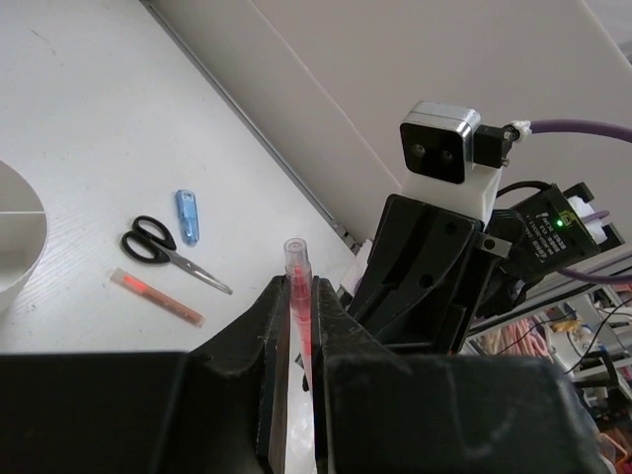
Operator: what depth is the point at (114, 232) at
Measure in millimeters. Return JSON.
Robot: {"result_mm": 457}
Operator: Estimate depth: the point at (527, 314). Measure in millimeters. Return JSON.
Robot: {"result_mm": 787}
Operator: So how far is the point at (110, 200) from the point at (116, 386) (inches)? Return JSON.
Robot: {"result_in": 20.0}
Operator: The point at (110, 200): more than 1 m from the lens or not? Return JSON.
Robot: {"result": false}
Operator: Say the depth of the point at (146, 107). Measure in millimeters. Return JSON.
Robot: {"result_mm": 600}
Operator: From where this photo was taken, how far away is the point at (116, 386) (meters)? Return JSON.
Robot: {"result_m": 0.033}
